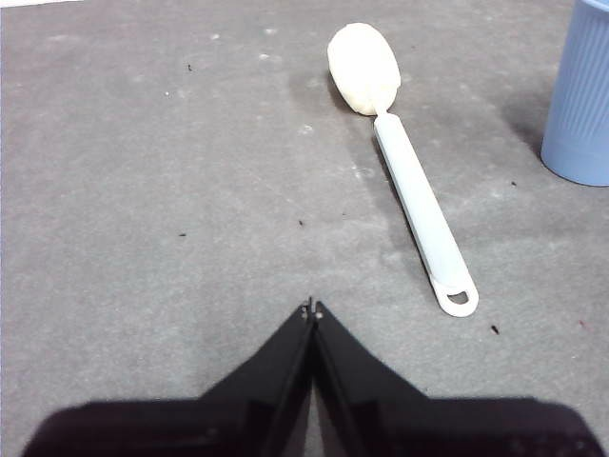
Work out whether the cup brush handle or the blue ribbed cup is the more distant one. The blue ribbed cup
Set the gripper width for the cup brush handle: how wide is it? 1.9 cm
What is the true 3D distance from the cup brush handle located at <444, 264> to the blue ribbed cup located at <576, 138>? 13.0 cm
